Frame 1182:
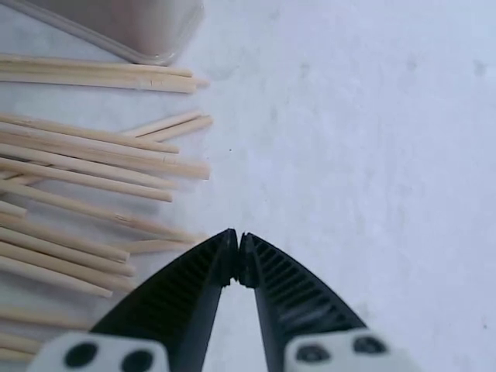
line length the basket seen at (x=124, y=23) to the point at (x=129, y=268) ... 12.8 centimeters
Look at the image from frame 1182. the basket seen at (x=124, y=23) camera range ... 18.7 centimeters
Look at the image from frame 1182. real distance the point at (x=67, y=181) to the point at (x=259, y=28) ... 16.5 centimeters
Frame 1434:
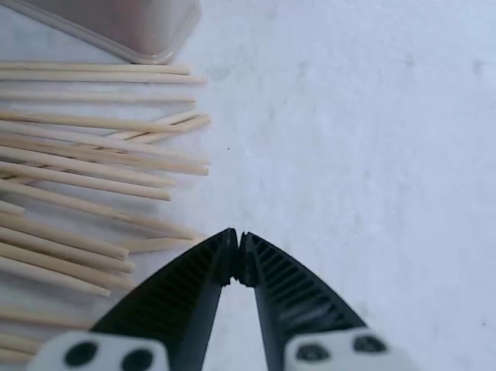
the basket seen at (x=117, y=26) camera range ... 19.1 centimeters
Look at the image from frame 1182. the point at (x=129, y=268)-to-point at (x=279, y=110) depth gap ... 5.9 centimeters
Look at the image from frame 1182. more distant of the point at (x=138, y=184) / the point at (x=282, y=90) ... The point at (x=282, y=90)
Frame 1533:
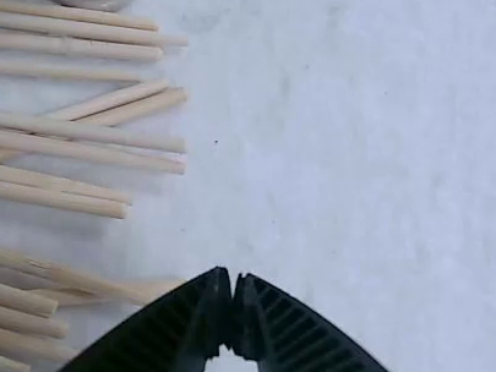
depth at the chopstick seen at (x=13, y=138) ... 18.1 centimeters
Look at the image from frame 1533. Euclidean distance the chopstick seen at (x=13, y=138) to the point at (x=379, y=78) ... 14.9 centimeters
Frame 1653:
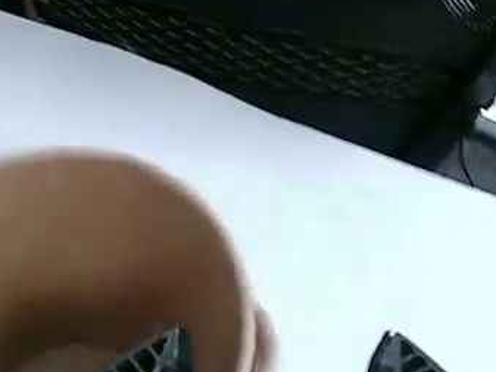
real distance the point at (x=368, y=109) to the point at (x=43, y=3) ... 32.7 centimeters
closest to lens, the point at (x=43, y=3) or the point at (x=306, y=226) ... The point at (x=306, y=226)
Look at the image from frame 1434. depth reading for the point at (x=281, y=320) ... 8.6 centimeters
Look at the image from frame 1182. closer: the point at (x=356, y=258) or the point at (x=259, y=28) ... The point at (x=356, y=258)
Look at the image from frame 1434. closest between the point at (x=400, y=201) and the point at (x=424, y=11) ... The point at (x=400, y=201)
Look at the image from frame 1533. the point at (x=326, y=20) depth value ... 24.6 centimeters
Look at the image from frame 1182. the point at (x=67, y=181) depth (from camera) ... 17.2 centimeters
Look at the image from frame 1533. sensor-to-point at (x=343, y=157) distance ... 22.1 centimeters
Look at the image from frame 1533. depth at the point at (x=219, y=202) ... 20.1 centimeters
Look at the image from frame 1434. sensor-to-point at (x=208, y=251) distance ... 12.1 centimeters
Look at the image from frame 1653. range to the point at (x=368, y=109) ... 64.0 centimeters
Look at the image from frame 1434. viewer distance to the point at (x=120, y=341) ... 7.4 centimeters
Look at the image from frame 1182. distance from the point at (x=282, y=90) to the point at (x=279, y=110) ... 1.6 centimeters
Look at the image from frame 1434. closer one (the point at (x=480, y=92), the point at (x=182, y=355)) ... The point at (x=182, y=355)
